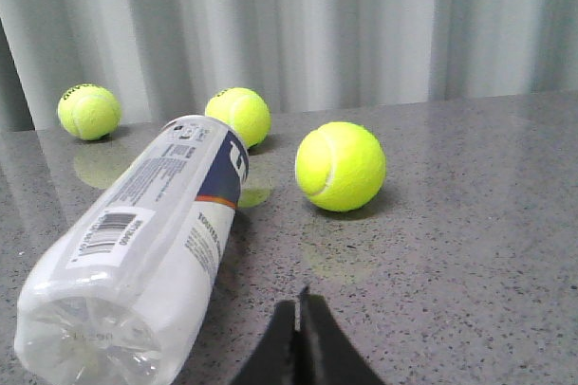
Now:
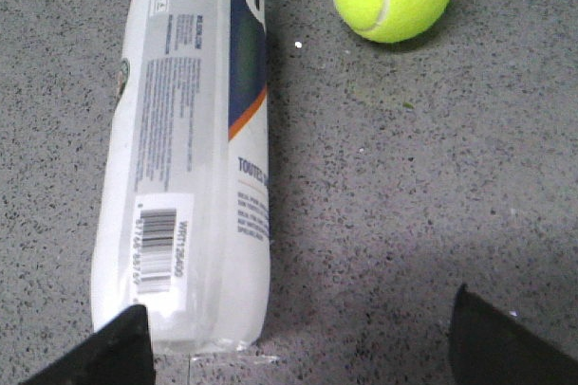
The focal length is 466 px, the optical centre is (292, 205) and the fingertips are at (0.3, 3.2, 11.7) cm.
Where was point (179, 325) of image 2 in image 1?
[108, 277]
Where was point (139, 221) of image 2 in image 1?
[101, 217]
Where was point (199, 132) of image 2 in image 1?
[172, 188]
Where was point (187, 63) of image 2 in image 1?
[176, 161]
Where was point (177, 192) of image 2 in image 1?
[141, 207]
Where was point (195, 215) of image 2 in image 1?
[151, 220]
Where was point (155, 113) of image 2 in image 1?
[141, 176]
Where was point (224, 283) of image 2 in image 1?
[161, 268]
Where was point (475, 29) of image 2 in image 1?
[405, 211]
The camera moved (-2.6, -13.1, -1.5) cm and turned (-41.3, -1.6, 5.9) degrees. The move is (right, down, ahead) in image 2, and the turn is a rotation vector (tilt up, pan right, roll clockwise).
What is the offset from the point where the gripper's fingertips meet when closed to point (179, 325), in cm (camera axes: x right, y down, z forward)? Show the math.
Same point in image 1: (108, 277)
Lens distortion: small
With the camera's turn undone = (108, 277) rotated by (41.3, 1.6, -5.9) degrees = (86, -67)
Parallax in y = -67 − 325 = -392 px
Pixels from centre = -67 − 205 = -272 px
Depth = (focal length × move down − pixels from centre × move ahead) ÷ parallax = (466 × (-13.1) − (-272) × (-1.5)) ÷ (-392) = (-6104.6 − 408) ÷ (-392) = -6512.6 ÷ (-392) = 16.6 cm
Right of the camera = (x − centre x) × depth ÷ focal length = (179 − 292) × 16.6 ÷ 466 = -4.0 cm
Down from the camera = (y − centre y) × depth ÷ focal length = (325 − 205) × 16.6 ÷ 466 = 4.3 cm
From the fingertips = (right, down, depth) − fingertips = (-4.0, 4.3, 16.6) − (0.3, 3.2, 11.7) = (-4.3, 1.1, 4.9) cm
Is that point where the fingertips would close? no
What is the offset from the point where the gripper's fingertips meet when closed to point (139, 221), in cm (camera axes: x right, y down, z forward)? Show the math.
Same point in image 1: (101, 217)
Lens distortion: small
With the camera's turn undone = (101, 217) rotated by (41.3, 1.6, -5.9) degrees = (48, -151)
Parallax in y = -151 − 221 = -372 px
Pixels from centre = -151 − 205 = -356 px
Depth = (focal length × move down − pixels from centre × move ahead) ÷ parallax = (466 × (-13.1) − (-356) × (-1.5)) ÷ (-372) = (-6104.6 − 534) ÷ (-372) = -6638.6 ÷ (-372) = 17.8 cm
Right of the camera = (x − centre x) × depth ÷ focal length = (139 − 292) × 17.8 ÷ 466 = -5.8 cm
Down from the camera = (y − centre y) × depth ÷ focal length = (221 − 205) × 17.8 ÷ 466 = 0.6 cm
From the fingertips = (right, down, depth) − fingertips = (-5.8, 0.6, 17.8) − (0.3, 3.2, 11.7) = (-6.1, -2.6, 6.1) cm
Is that point where the fingertips would close? no
